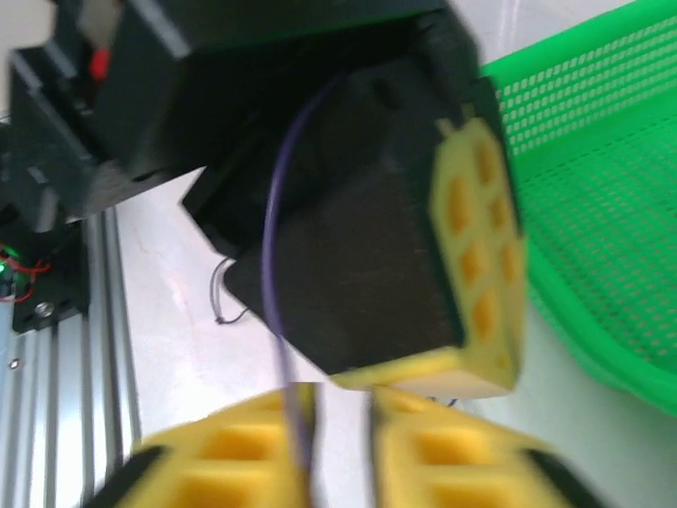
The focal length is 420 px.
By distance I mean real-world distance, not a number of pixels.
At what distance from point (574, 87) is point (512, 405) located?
0.846 ft

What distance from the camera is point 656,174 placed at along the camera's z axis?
1.123ft

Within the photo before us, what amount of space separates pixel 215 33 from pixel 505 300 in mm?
79

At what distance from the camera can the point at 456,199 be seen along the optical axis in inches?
3.00

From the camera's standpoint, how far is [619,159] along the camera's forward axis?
35.7 centimetres

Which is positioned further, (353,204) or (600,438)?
(600,438)

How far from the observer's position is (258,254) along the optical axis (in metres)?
0.091

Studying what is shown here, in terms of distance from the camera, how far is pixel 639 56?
1.106ft

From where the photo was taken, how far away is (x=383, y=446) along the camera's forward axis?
66 millimetres

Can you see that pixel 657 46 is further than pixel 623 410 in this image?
Yes

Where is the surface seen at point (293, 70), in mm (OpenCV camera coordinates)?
(-6, -27, 61)

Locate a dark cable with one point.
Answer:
(269,255)

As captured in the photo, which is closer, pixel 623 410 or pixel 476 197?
pixel 476 197

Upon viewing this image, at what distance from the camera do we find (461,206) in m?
0.078

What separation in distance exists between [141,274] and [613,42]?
1.471ft

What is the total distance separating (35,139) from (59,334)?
38.6 cm

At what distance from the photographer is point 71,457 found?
0.311 metres

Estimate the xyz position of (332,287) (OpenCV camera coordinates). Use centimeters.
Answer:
(-0.1, 0.6, 8.0)
